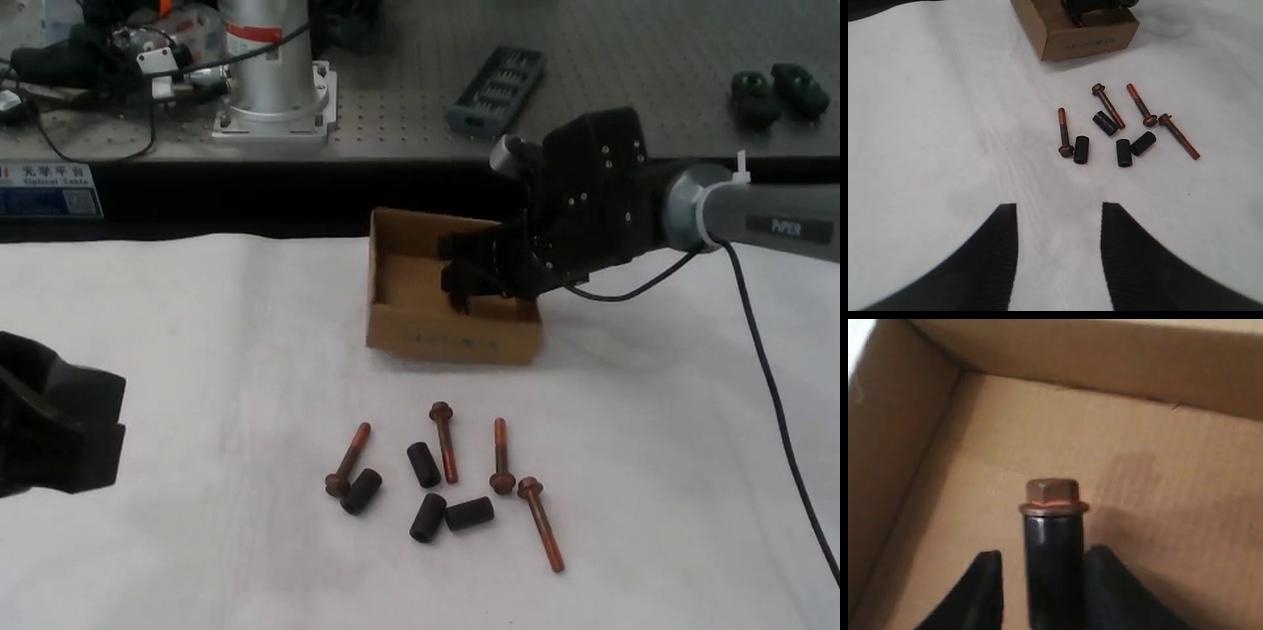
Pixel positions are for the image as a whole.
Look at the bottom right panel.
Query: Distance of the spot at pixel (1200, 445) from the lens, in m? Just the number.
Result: 0.141
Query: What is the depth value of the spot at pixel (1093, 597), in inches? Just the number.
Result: 4.2
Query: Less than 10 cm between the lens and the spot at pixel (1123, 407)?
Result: Nope.
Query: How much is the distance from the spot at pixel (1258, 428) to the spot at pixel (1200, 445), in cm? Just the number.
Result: 1.7
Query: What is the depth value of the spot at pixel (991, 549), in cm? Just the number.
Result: 16.6
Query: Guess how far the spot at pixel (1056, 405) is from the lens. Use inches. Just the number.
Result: 6.7
